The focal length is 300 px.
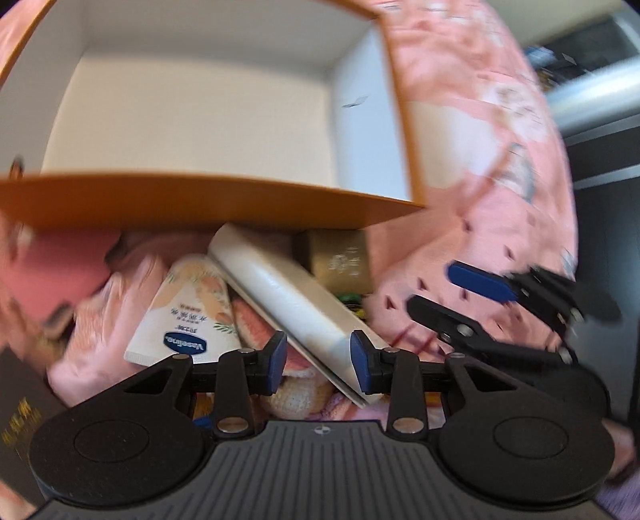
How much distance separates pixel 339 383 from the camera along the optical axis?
0.591ft

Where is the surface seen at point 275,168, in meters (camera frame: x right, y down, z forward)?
(-0.044, -0.094, 0.271)

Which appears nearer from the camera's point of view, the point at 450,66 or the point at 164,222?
the point at 164,222

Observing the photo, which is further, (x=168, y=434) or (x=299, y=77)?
(x=299, y=77)

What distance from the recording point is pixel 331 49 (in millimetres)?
272

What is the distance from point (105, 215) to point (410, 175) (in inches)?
8.76

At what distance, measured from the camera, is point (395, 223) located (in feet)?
0.98

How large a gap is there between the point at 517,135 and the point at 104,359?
0.49 meters

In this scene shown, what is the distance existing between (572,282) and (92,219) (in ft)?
1.13

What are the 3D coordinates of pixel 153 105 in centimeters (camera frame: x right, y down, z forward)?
(-15.7, -15.2, 21.6)

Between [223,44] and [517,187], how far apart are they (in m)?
0.38

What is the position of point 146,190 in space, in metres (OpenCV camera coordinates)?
(-0.089, -0.039, 0.130)

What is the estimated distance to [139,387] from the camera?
0.07 metres

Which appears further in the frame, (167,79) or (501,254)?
(501,254)

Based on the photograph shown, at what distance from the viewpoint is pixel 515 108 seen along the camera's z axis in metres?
0.47

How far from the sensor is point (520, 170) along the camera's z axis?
30.8cm

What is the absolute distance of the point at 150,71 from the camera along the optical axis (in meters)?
0.21

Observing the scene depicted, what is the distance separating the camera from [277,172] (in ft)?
0.89

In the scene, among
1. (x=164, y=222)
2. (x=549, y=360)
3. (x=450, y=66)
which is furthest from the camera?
(x=450, y=66)

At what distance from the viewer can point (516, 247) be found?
27.2cm

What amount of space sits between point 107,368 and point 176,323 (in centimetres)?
4.9

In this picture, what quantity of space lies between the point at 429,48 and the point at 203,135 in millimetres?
390

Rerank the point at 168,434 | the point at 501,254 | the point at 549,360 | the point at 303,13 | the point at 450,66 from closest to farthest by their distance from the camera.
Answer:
1. the point at 168,434
2. the point at 549,360
3. the point at 303,13
4. the point at 501,254
5. the point at 450,66
